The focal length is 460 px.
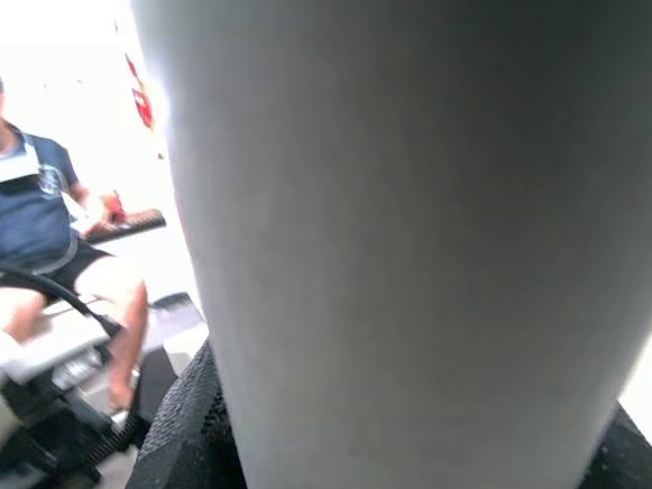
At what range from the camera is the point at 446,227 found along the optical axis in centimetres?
3.9

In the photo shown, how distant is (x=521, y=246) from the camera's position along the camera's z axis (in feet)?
0.131

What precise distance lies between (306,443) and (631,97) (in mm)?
51

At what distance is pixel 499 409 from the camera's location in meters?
0.050

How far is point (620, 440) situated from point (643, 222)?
0.129ft

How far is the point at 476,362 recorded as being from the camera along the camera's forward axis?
0.152 feet

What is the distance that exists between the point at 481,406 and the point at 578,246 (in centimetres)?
2.1

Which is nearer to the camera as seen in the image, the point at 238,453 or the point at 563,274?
the point at 563,274

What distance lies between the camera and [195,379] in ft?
0.232

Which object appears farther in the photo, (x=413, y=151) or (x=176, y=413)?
(x=176, y=413)

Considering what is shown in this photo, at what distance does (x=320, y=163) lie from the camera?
39 millimetres

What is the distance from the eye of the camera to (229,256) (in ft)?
0.160

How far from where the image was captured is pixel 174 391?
0.230 ft

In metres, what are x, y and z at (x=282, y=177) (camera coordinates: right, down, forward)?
(-0.004, -0.006, 0.041)

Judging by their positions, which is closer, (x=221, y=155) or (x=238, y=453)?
(x=221, y=155)

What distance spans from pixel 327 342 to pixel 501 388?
0.75 inches

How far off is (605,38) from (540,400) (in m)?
0.037

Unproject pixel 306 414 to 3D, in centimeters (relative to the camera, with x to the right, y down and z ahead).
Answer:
(-0.2, 2.0, 5.5)

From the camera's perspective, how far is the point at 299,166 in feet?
0.130

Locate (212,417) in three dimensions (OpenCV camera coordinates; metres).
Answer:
(-0.016, 0.025, 0.065)

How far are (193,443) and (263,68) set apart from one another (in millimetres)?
49
